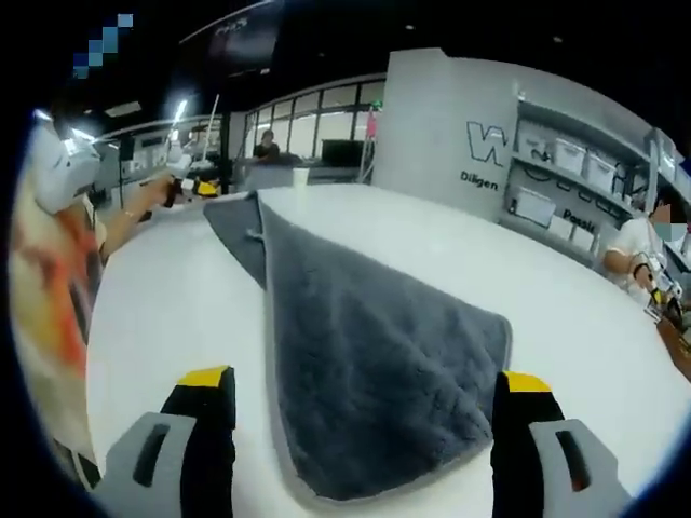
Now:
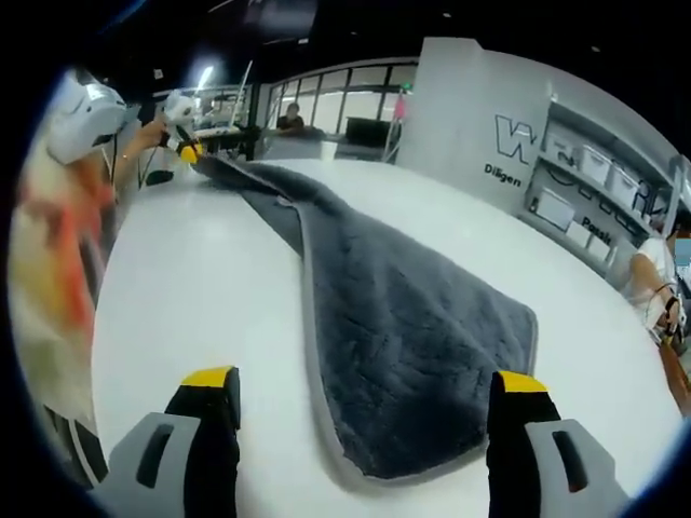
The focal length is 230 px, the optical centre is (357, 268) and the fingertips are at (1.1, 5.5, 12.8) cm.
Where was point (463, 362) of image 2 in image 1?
[419, 386]
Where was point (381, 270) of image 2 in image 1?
[338, 301]
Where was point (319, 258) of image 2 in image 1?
[280, 292]
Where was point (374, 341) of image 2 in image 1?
[330, 371]
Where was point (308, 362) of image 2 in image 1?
[268, 391]
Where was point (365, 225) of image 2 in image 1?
[329, 253]
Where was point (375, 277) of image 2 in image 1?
[331, 310]
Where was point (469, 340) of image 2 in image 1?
[426, 363]
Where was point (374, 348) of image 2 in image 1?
[330, 377]
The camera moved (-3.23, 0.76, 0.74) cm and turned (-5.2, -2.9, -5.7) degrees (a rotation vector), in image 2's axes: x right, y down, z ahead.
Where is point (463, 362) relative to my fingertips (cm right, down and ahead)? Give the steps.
Match in image 1: (419, 386)
Lens distortion: too large to triangulate
Depth ≈ 15.0 cm
Right of the camera ≈ 8.0 cm
Down from the camera ≈ 7.1 cm
Offset = (right, down, depth) - fingertips = (8.0, 7.1, 15.0) - (1.1, 5.5, 12.8) = (6.9, 1.6, 2.2) cm
Would the fingertips close on that exact spot? no
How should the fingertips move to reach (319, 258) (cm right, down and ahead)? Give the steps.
Match in image 1: (280, 292)
Lens distortion: too large to triangulate
Depth ≈ 24.6 cm
Right of the camera = (x - centre x) × depth / focal length = (319 - 357) × 24.6 / 230 = -4.1 cm
Down from the camera = (y - centre y) × depth / focal length = (258 - 268) × 24.6 / 230 = -1.1 cm
Offset = (right, down, depth) - fingertips = (-4.1, -1.1, 24.6) - (1.1, 5.5, 12.8) = (-5.2, -6.6, 11.8) cm
Would the fingertips close on that exact spot? no
